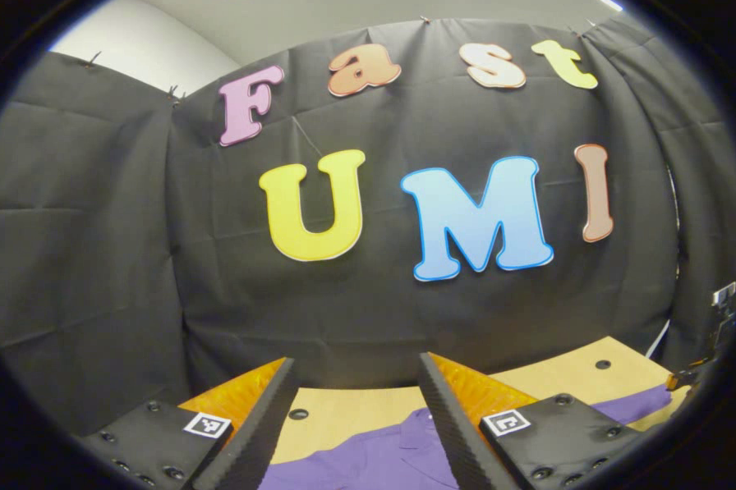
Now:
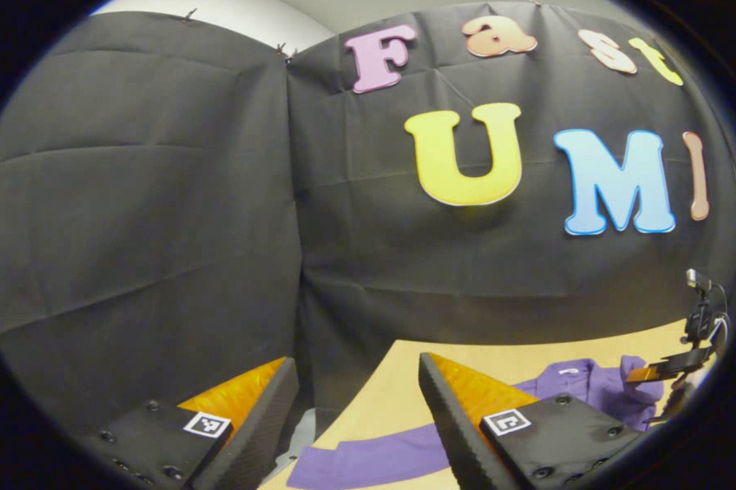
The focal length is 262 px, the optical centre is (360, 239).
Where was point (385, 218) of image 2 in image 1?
[242, 273]
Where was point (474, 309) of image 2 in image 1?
[333, 358]
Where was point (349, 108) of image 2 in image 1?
[215, 163]
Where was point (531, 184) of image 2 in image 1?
[380, 232]
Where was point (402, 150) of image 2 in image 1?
[258, 206]
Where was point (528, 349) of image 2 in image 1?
[396, 393]
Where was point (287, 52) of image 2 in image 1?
[177, 95]
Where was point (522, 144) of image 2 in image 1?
[366, 193]
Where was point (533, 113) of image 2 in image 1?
[383, 156]
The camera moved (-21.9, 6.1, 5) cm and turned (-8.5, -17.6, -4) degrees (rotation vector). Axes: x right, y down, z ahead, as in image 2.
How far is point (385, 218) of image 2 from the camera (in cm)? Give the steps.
In image 1: (242, 273)
Lens distortion: too large to triangulate
Depth ≈ 85.8 cm
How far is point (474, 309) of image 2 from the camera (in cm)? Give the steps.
In image 1: (333, 358)
Lens distortion: too large to triangulate
Depth ≈ 70.7 cm
